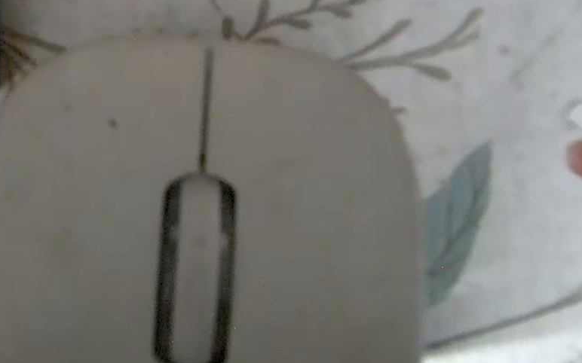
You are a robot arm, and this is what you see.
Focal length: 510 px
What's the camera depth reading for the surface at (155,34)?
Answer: 7.3 cm
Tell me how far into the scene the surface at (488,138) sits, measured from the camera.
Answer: 9.1 cm
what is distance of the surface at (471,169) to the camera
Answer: 9.3 cm
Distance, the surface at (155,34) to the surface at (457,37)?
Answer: 4.6 cm
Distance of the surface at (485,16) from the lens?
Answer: 8.0 cm
